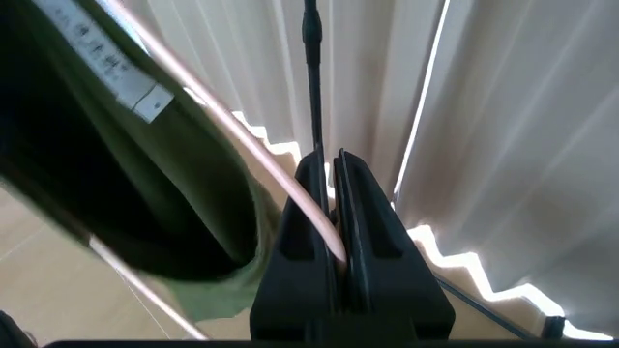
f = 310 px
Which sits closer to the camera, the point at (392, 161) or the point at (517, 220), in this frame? the point at (517, 220)
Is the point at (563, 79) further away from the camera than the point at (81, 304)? no
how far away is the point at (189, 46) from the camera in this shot 133.8 centimeters
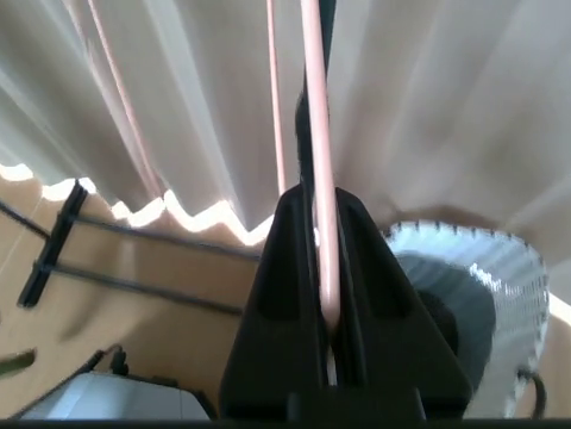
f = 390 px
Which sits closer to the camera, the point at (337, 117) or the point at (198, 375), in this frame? the point at (337, 117)
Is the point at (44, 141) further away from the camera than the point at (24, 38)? yes
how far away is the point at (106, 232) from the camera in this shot 120.1 centimeters
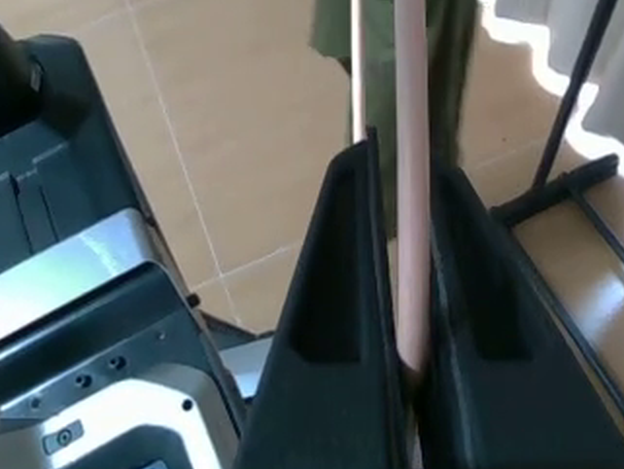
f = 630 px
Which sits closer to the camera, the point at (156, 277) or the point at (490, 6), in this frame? the point at (156, 277)
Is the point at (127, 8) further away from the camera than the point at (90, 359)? yes
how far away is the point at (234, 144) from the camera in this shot 147.6 centimeters
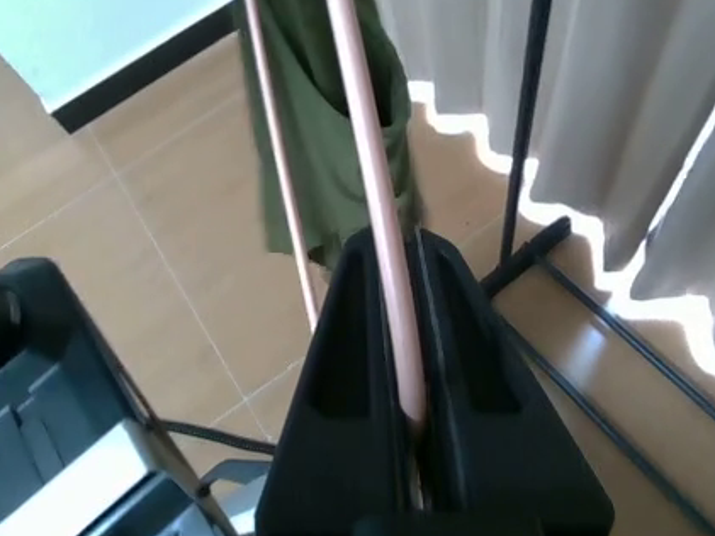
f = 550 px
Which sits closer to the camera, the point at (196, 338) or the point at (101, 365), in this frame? the point at (101, 365)
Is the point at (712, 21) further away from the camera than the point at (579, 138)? no
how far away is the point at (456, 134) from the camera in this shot 144.9 centimeters
